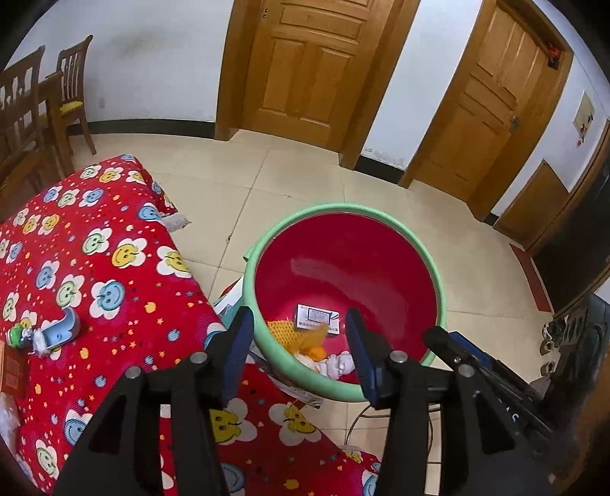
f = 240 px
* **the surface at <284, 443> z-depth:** 11.1 centimeters
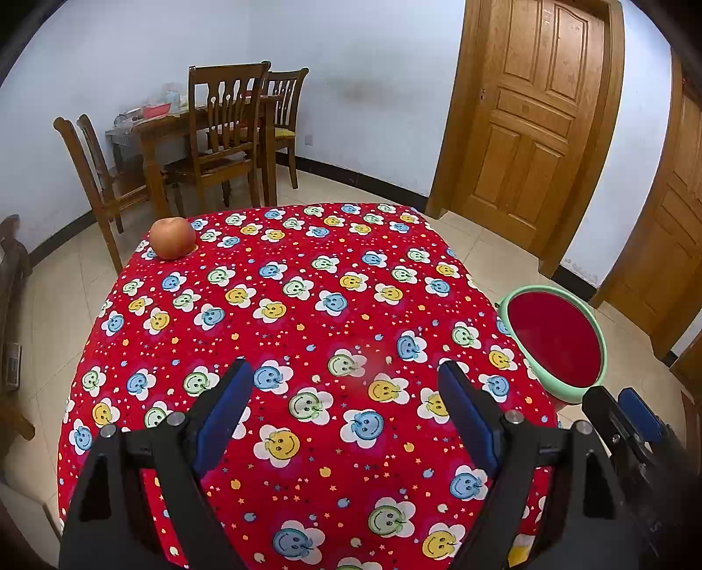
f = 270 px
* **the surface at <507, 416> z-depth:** 6.8 centimeters
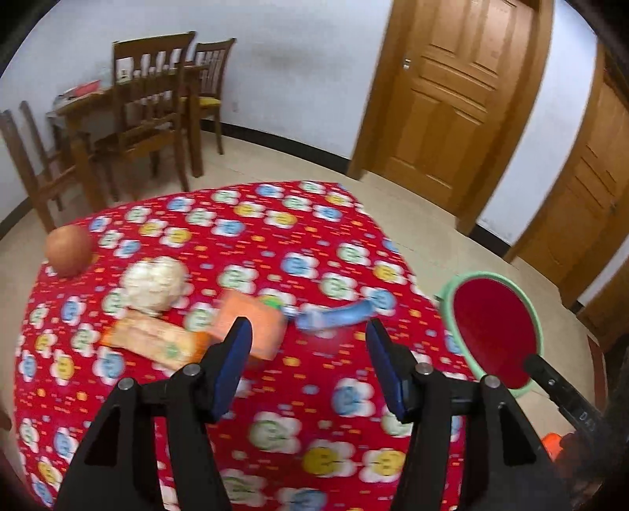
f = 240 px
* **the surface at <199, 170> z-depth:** 135.8 centimeters
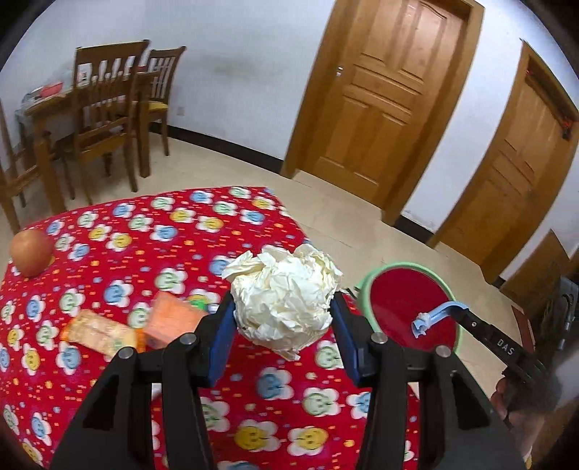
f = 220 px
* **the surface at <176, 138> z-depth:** 183.0 centimeters
